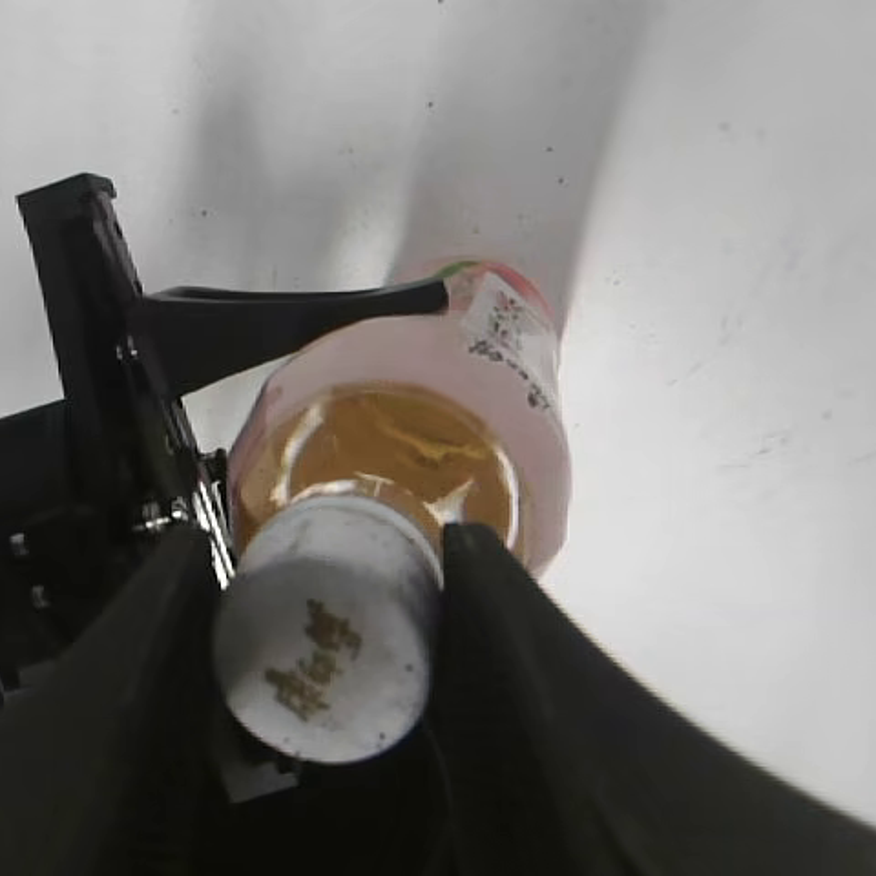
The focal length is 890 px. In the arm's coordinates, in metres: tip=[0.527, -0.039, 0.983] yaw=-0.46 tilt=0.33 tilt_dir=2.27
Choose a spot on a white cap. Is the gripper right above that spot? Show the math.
White cap: at (325, 621)
Where the gripper would land: (331, 592)
Offset right in the picture ~ 0.004 m
Offset up in the picture ~ 0.005 m (as if seen from straight overhead; perspective puts the point's pixel below the landing spot)
Picture right, in the arm's axes = (cos(yaw), sin(yaw)) = (cos(-0.46), sin(-0.46)) = (0.896, -0.444)
Picture up, in the arm's axes = (-sin(yaw), cos(yaw)) = (0.444, 0.896)
Move = offset right * picture right + offset up * picture up = 0.004 * (0.896, -0.444) + 0.005 * (0.444, 0.896) = (0.006, 0.003) m
Goal = tip + move = (0.527, -0.039) + (0.006, 0.003) = (0.533, -0.036) m
Distance to move = sqrt(0.006**2 + 0.003**2) = 0.007 m
Lined up (within 0.02 m)? 0.007 < 0.02, so yes
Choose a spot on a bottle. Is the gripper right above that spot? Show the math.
Bottle: at (402, 427)
Where the gripper would land: (331, 592)
Offset right in the picture ~ 0.004 m
Offset up in the picture ~ 0.017 m
Picture right, in the arm's axes = (cos(yaw), sin(yaw)) = (cos(-0.46), sin(-0.46)) = (0.896, -0.444)
Picture up, in the arm's axes = (-sin(yaw), cos(yaw)) = (0.444, 0.896)
Move = offset right * picture right + offset up * picture up = 0.004 * (0.896, -0.444) + 0.017 * (0.444, 0.896) = (0.011, 0.013) m
Goal = tip + move = (0.527, -0.039) + (0.011, 0.013) = (0.538, -0.026) m
Distance to move = sqrt(0.011**2 + 0.013**2) = 0.017 m
Lined up (within 0.02 m)? 0.017 < 0.02, so yes
